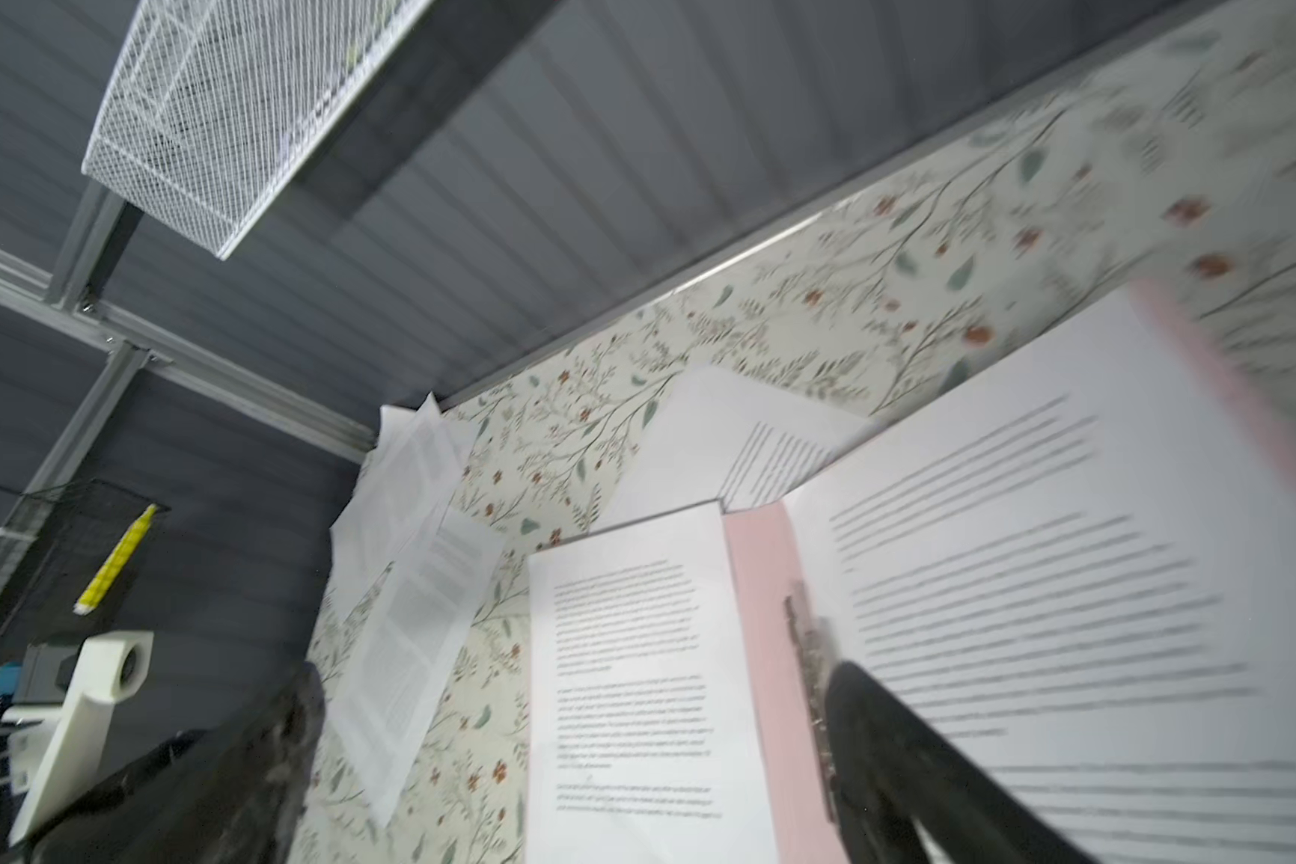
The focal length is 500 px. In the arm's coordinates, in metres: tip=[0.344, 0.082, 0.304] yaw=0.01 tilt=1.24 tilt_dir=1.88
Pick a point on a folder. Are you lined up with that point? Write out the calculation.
Folder: pixel (757, 588)
Spot straight below the gripper: (917, 772)
Error right in the picture ≈ -0.065 m
Error up in the picture ≈ 0.108 m
Picture right, in the arm's axes = (cos(yaw), sin(yaw)) = (cos(0.01), sin(0.01)) = (1.000, 0.010)
Picture up, in the arm's axes = (-sin(yaw), cos(yaw)) = (-0.010, 1.000)
Move = error right * picture right + error up * picture up = -0.065 * (1.000, 0.010) + 0.108 * (-0.010, 1.000) = (-0.066, 0.107) m
New position = tip + move = (0.344, 0.082) + (-0.066, 0.107) = (0.278, 0.189) m
Length of the move = sqrt((-0.066)^2 + 0.107^2) = 0.126 m
Lined up (within 0.02 m)? 0.126 >= 0.02, so no
